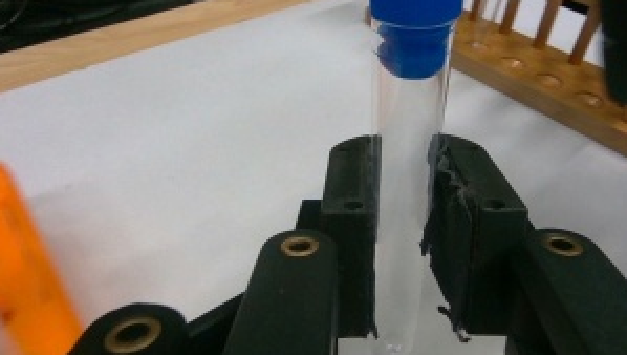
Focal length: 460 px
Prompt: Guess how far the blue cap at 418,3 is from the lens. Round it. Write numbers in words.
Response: Six centimetres.

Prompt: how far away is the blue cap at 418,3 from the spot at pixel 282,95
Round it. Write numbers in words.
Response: Twenty-six centimetres.

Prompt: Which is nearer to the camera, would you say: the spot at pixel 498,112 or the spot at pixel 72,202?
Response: The spot at pixel 72,202.

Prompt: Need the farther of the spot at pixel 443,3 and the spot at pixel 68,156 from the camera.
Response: The spot at pixel 68,156.

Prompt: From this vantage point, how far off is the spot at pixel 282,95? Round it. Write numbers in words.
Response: Thirty-one centimetres.

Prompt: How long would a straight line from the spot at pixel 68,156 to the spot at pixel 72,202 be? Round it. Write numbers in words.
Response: Four centimetres.

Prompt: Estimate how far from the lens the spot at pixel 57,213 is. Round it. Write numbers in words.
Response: Twenty-four centimetres.

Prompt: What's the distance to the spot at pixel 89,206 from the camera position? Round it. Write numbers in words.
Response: Twenty-four centimetres.

